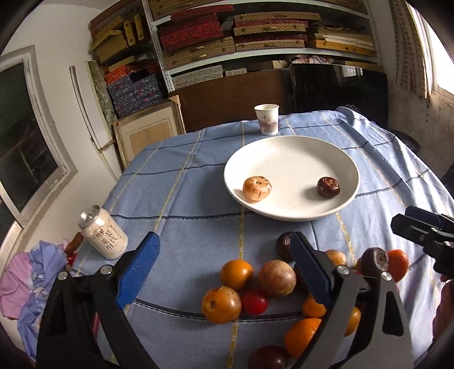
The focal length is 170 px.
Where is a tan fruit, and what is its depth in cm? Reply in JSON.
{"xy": [257, 188], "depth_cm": 26.4}
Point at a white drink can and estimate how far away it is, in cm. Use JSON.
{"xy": [103, 236], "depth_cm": 22.3}
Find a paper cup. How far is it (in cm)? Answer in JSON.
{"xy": [267, 118], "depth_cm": 45.6}
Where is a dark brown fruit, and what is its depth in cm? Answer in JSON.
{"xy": [328, 186], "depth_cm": 24.2}
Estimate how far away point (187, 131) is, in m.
1.322
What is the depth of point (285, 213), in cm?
24.7
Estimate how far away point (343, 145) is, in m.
0.373
